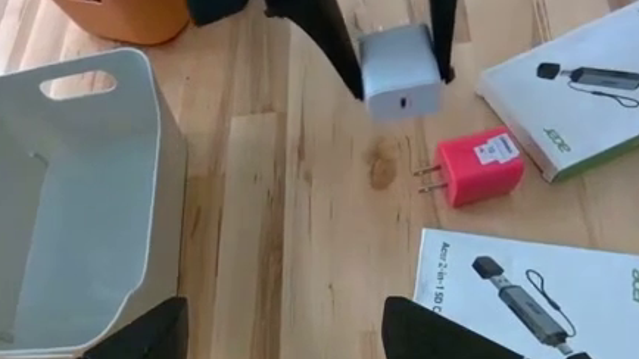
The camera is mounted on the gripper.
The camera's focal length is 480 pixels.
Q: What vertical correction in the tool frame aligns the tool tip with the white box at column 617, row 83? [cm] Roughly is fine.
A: 5cm up
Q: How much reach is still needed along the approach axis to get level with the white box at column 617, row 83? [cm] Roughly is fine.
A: 21cm
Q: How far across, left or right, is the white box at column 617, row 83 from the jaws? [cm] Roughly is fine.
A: 21cm right
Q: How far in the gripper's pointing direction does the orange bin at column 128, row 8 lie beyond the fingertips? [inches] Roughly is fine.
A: 13in
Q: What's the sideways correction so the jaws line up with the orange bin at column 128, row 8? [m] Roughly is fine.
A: 0.11m left
